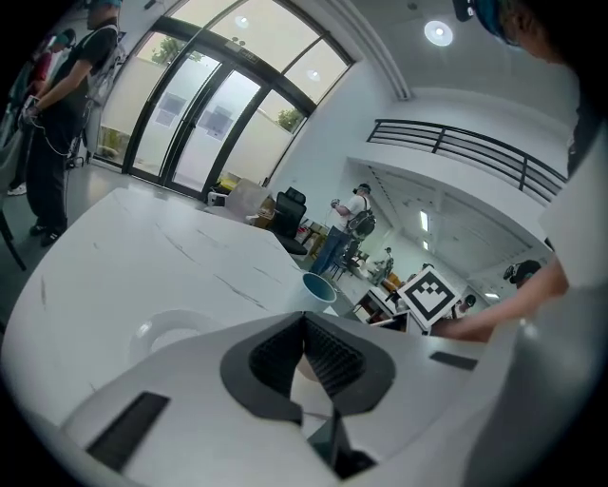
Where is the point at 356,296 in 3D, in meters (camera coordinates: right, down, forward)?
(1.240, 1.241, 3.037)

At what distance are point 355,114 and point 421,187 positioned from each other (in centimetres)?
214.0

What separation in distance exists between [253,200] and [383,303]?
2.294 m

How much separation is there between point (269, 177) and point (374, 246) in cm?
492.9

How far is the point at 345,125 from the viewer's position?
249.8 centimetres

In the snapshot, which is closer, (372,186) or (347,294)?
(347,294)

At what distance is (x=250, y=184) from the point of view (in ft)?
5.713

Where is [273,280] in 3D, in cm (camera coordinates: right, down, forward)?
(-8.7, 11.3, 41.3)

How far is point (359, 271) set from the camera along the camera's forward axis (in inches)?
177.63

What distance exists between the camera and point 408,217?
4309 mm

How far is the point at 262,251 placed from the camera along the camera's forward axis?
525 millimetres

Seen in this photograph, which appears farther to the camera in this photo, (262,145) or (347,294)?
(347,294)

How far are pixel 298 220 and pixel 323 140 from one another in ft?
5.982

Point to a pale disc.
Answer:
(162, 333)

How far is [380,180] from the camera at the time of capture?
3.569 metres

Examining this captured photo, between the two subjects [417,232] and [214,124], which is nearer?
[214,124]

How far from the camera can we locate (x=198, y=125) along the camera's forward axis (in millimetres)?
1643

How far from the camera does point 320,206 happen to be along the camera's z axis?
10.885ft
